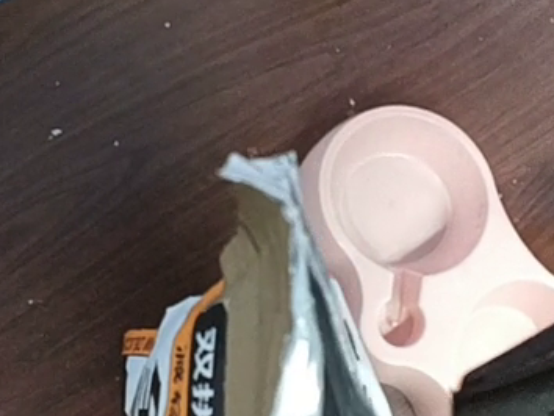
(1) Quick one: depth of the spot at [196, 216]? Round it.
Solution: 0.40 metres.
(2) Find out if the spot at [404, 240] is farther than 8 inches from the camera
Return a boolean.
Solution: True
